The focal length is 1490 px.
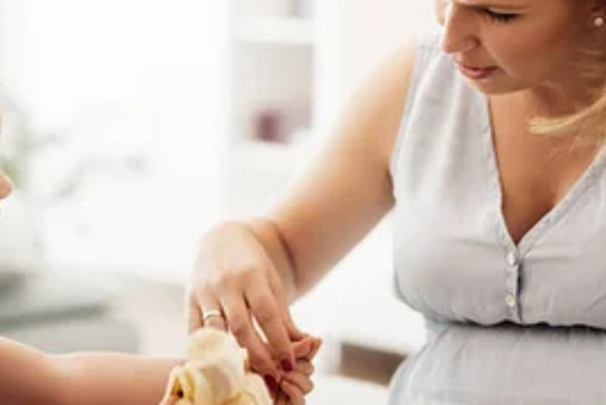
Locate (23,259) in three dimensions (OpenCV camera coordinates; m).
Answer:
(-0.56, 0.11, 2.99)

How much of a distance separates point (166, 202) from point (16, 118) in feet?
2.39

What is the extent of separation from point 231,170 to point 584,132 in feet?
10.0

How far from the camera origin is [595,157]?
4.89ft

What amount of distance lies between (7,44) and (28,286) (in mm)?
2647

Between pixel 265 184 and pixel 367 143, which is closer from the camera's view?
pixel 367 143

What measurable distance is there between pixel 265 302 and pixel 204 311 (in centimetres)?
8

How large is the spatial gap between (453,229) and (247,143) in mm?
3000

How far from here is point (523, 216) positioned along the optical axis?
152 cm

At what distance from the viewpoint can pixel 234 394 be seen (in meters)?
1.09

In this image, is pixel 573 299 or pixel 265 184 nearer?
pixel 573 299

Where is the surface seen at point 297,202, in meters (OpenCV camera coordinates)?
(-0.01, 0.00, 1.66)

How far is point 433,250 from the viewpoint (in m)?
1.52

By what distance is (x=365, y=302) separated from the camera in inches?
160

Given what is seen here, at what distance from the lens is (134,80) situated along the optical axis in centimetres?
536

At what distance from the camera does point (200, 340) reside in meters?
1.13

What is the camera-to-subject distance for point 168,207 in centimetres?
527

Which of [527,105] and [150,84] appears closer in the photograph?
[527,105]

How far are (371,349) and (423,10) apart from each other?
1014mm

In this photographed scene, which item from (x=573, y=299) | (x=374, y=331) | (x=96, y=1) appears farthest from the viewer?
(x=96, y=1)

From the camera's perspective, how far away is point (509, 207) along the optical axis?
152 centimetres

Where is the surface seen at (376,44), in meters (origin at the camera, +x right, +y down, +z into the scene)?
(0.21, -0.45, 4.28)

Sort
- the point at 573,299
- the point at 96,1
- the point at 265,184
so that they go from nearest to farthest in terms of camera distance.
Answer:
1. the point at 573,299
2. the point at 265,184
3. the point at 96,1
